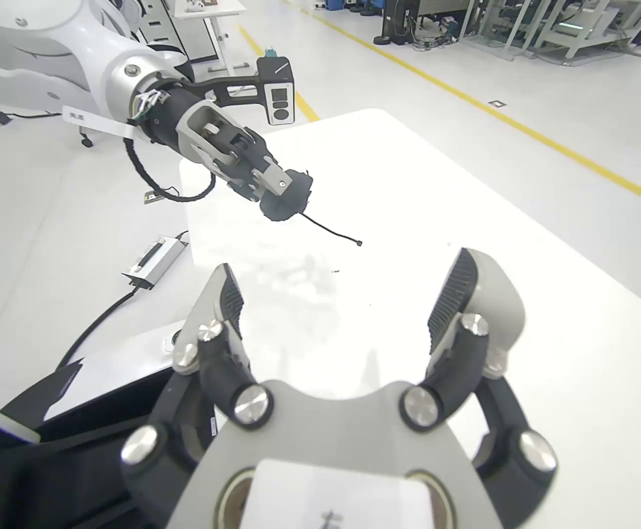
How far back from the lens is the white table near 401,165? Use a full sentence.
Along the camera's viewing axis, the white table near 401,165 is 51.7 cm out.
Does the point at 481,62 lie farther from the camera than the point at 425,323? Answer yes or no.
yes
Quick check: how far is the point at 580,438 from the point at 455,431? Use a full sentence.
Between the point at 580,438 and the point at 455,431, the distance is 13.4 cm.
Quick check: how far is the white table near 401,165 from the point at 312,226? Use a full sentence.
The straight-line distance between the white table near 401,165 and the point at 312,226 is 26.5 cm.
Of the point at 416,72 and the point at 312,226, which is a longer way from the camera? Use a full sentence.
Between the point at 416,72 and the point at 312,226, the object deeper in the scene is the point at 416,72.
